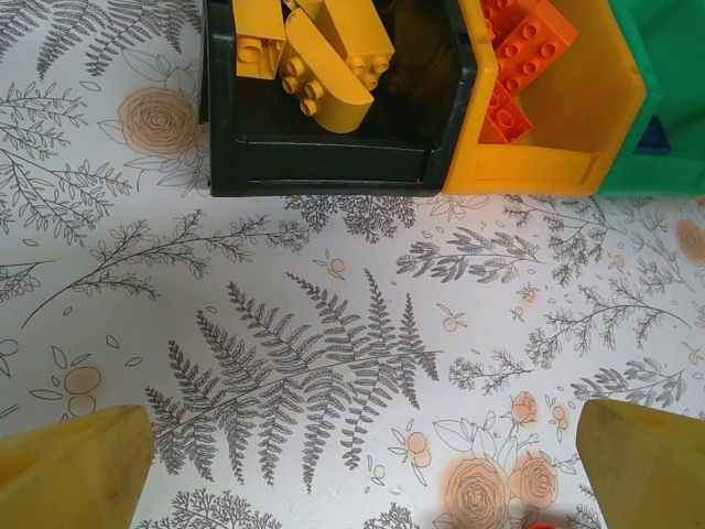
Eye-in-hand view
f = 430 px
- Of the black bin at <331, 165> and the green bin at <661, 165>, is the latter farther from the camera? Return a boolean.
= true
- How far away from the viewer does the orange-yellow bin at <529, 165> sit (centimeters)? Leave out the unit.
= 24.5
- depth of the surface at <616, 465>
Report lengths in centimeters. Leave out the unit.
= 8.1
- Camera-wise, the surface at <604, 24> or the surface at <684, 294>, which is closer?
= surface at <604, 24>
